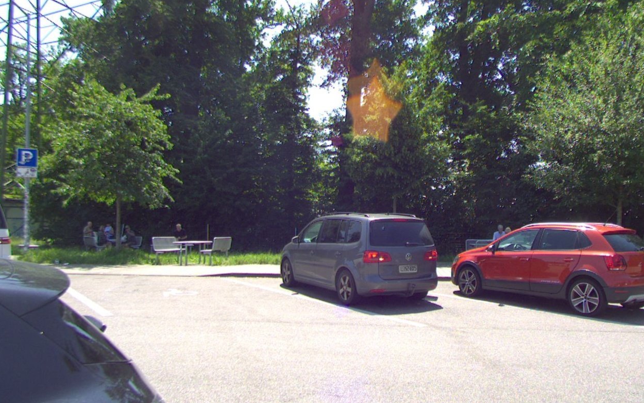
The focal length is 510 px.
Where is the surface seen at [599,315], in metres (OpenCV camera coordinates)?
(4.44, 1.75, 8.01)

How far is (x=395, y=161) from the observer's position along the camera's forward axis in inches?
720

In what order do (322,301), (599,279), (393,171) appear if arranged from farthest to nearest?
1. (393,171)
2. (322,301)
3. (599,279)

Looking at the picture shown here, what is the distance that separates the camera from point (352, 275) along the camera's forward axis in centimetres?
900

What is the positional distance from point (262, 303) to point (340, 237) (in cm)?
188

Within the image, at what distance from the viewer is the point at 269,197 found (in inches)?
1134

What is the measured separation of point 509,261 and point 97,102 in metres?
15.0

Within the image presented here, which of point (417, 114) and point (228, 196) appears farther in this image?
point (228, 196)

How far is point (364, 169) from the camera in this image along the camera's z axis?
61.6 feet

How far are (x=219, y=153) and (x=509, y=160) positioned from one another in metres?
14.5

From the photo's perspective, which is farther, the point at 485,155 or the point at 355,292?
the point at 485,155

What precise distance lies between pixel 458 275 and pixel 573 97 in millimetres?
10308

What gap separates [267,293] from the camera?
1014 centimetres

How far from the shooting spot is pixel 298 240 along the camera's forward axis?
10995mm

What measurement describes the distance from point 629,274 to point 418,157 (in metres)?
10.5

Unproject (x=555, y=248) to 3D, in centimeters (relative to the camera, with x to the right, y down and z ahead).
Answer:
(404, 79, 874)

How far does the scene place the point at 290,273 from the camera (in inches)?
447

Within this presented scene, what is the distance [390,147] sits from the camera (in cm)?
1755

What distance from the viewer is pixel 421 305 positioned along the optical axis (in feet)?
29.0

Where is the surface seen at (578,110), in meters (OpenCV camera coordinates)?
(8.66, -2.93, 17.11)

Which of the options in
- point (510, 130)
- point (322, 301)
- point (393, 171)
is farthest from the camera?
point (510, 130)

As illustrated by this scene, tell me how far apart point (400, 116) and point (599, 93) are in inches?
300

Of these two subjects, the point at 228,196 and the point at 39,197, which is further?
the point at 39,197
